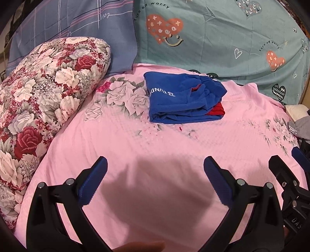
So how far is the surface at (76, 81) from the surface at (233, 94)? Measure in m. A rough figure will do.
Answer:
0.52
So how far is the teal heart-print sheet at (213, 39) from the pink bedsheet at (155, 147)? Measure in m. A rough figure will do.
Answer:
0.47
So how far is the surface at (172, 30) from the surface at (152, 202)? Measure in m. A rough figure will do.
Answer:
0.54
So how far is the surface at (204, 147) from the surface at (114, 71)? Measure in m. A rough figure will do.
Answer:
0.40
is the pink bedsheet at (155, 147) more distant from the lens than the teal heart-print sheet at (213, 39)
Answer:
No
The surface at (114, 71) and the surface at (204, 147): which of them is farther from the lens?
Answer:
surface at (114, 71)
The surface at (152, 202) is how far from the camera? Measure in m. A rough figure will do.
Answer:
0.15
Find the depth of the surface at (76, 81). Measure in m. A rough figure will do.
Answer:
0.26
